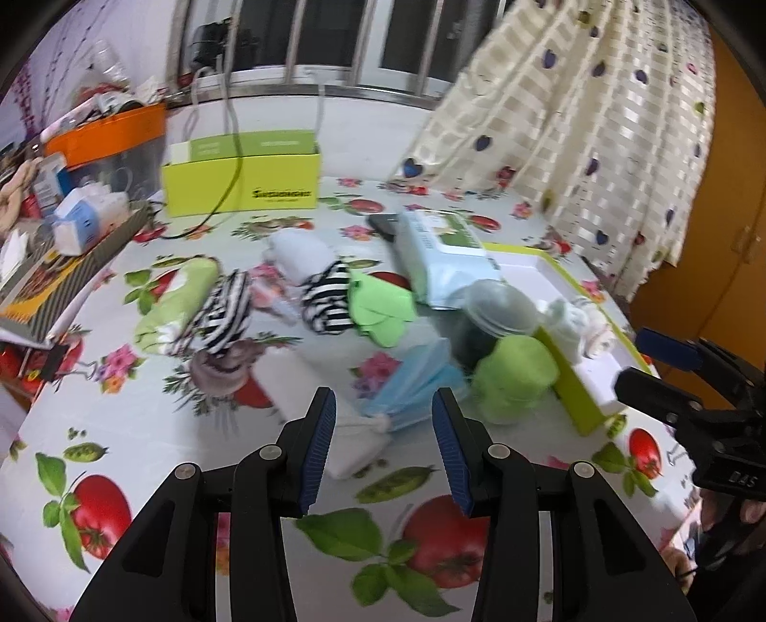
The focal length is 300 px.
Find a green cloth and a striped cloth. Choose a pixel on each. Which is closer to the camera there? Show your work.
Green cloth: at (187, 292), depth ≈ 22.0 cm
Striped cloth: at (325, 299), depth ≈ 24.5 cm
Comparison: 22.0 < 24.5
Closer to the camera: green cloth
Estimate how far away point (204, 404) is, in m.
0.185
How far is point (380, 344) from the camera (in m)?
0.260
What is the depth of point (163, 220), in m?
0.379
